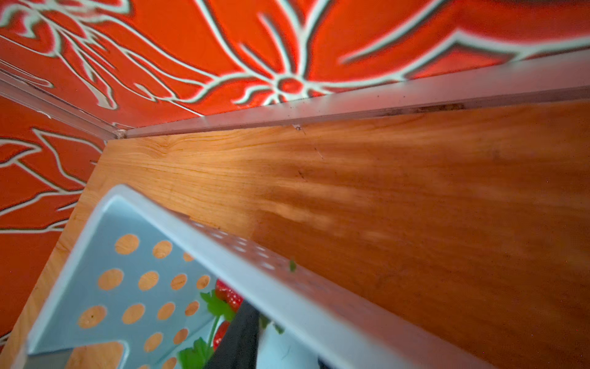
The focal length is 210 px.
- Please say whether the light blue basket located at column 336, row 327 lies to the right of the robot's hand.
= Yes
